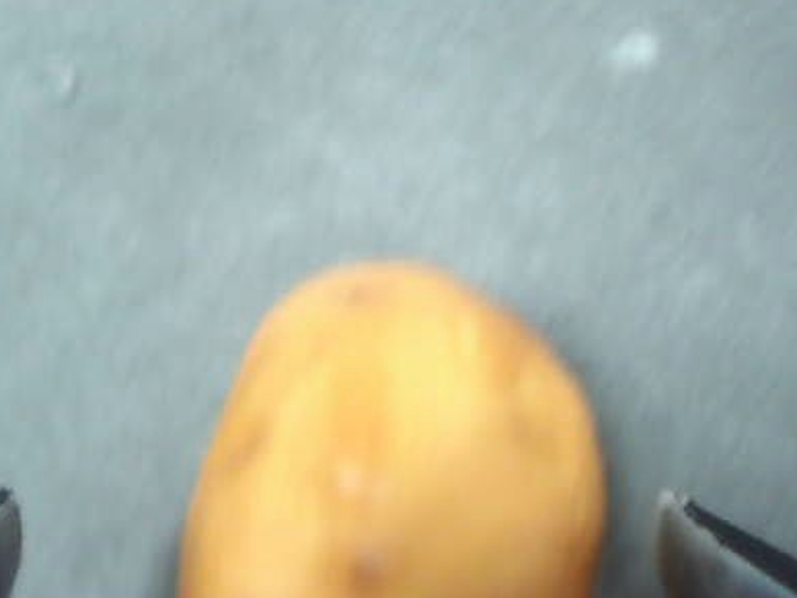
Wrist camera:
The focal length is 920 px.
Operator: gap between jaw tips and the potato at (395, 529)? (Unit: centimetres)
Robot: 2.3 centimetres from the fingertips.
